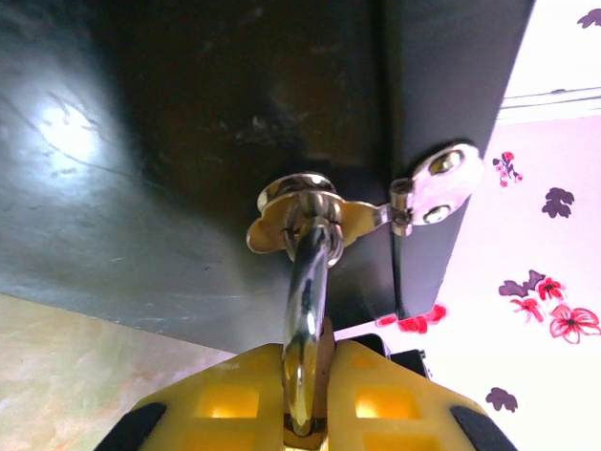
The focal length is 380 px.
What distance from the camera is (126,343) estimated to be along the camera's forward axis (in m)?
0.162

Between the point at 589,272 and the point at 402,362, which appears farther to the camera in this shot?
the point at 589,272

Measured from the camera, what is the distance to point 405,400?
0.071 metres

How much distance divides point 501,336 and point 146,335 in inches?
22.60

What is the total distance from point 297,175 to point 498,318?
0.626 meters

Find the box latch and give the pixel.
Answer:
(282, 211)

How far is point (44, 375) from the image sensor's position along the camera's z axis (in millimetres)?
124

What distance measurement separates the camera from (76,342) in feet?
0.450

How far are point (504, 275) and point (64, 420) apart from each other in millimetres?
637

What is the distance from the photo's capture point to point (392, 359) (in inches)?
8.09

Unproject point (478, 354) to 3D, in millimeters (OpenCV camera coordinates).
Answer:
(278, 201, 582)

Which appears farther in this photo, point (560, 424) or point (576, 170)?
point (576, 170)

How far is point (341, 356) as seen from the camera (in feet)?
0.275

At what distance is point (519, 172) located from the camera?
66.4 centimetres

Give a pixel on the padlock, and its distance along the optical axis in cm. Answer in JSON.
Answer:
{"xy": [309, 283], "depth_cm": 6.9}

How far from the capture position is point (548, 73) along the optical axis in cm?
62.2

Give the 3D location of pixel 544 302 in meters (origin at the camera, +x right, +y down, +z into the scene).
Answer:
(0.384, 0.121, 0.586)

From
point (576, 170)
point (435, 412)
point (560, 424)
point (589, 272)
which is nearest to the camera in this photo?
point (435, 412)
